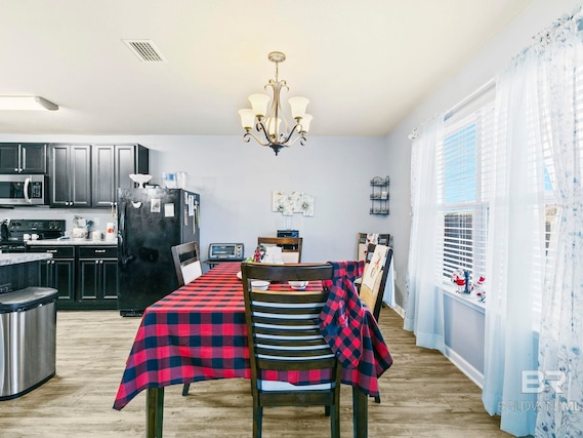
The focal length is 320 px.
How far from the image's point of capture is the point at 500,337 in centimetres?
188

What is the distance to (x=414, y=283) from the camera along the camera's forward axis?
3.21 metres

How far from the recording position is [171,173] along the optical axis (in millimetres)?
4585

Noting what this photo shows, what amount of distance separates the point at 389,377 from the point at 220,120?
340cm

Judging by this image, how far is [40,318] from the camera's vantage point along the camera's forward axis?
7.59 feet

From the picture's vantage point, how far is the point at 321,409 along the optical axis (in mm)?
2034

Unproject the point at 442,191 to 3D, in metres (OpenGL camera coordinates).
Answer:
(1.43, 0.26, -2.99)

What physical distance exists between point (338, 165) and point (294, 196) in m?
0.83

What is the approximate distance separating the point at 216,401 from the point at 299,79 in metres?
2.62

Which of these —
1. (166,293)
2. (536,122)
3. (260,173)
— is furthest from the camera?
(260,173)

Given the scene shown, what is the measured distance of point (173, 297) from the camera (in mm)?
1690

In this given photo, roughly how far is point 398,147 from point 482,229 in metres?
2.15

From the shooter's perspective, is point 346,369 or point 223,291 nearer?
point 346,369

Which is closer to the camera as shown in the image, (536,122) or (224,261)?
(536,122)

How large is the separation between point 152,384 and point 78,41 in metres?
2.32

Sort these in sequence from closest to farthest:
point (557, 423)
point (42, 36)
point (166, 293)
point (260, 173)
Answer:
point (557, 423) < point (42, 36) < point (166, 293) < point (260, 173)

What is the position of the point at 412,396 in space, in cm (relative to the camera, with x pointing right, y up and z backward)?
(84, -123, -219)

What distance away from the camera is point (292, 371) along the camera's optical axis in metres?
1.43

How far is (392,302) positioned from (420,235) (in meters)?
0.97

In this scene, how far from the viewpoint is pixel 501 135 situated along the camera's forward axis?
197cm

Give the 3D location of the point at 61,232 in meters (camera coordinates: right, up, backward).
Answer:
(-3.37, -0.20, -4.73)

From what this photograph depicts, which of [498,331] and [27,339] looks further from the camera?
[27,339]

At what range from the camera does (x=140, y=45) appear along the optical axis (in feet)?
7.58
